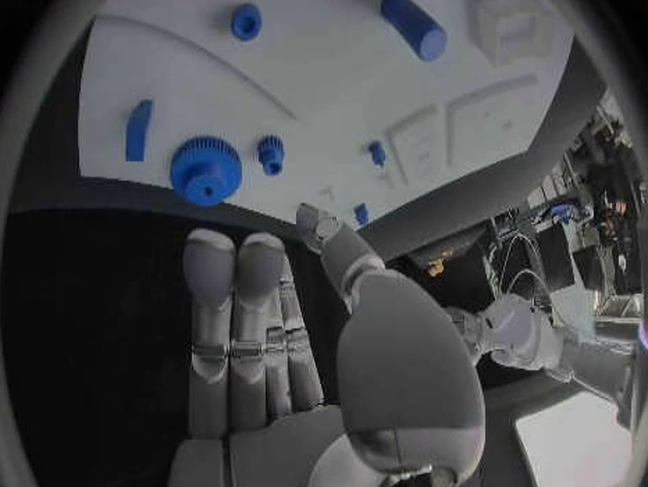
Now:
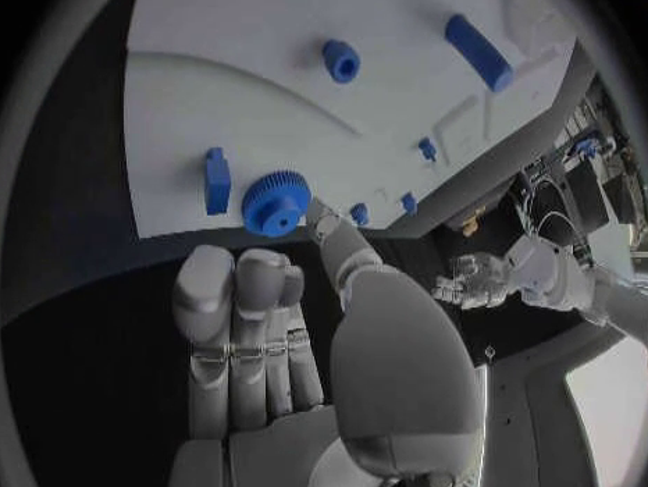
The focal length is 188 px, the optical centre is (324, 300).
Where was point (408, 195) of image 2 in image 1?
[361, 207]
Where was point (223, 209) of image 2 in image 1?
[138, 157]
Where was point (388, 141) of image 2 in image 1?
[331, 132]
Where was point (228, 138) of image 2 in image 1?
[160, 93]
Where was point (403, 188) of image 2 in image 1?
[356, 197]
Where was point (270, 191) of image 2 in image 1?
[197, 155]
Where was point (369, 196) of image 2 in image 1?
[314, 195]
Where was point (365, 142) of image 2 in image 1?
[303, 127]
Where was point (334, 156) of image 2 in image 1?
[268, 135]
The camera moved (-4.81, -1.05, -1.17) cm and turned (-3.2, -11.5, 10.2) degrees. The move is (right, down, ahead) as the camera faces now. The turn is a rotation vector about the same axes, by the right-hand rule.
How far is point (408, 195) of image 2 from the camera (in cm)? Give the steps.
Same point in image 1: (361, 207)
Lens distortion: too large to triangulate
Estimated depth ≈ 26.1 cm
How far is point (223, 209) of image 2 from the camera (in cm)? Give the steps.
Same point in image 1: (138, 157)
Lens distortion: too large to triangulate
Estimated depth ≈ 9.7 cm
